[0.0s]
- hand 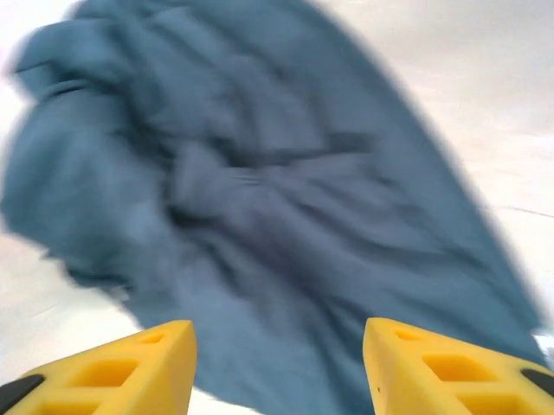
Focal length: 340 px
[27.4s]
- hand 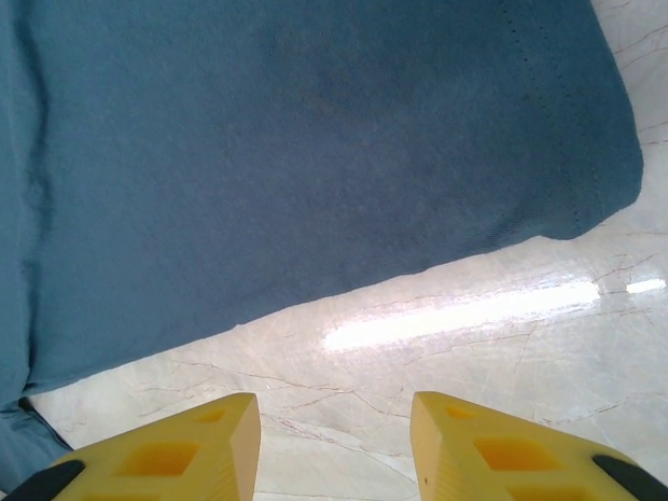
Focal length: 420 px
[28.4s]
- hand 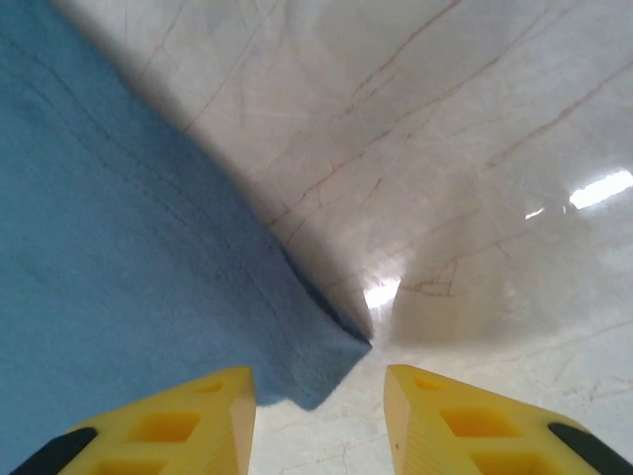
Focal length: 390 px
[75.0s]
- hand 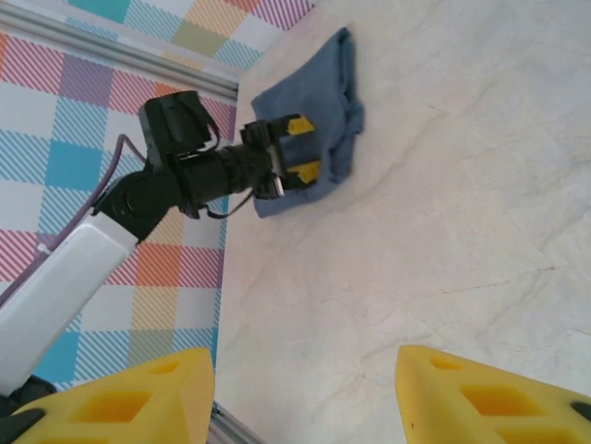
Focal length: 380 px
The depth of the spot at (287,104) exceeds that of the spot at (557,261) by 334 millimeters.
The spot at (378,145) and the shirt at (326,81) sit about 144 millimeters from each other.
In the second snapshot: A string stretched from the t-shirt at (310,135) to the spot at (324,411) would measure 129 millimeters.
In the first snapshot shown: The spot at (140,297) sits 311 millimeters from the camera.
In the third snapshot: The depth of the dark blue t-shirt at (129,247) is 98 millimeters.
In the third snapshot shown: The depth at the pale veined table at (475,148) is 72 millimeters.
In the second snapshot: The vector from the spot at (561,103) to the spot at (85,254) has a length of 224 millimeters.
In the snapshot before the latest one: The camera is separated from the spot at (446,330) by 94 millimeters.
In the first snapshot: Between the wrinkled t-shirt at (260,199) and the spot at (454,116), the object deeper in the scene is the wrinkled t-shirt at (260,199).
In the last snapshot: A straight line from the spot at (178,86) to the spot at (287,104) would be 357 millimeters long.
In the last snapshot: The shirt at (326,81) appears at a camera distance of 539 millimeters.
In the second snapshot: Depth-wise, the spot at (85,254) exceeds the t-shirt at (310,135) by 72 millimeters.
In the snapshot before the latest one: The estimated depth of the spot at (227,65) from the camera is 75 millimeters.
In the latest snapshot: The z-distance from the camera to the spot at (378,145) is 461 millimeters.
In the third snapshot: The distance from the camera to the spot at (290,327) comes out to 100 millimeters.
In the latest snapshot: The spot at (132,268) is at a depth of 758 millimeters.
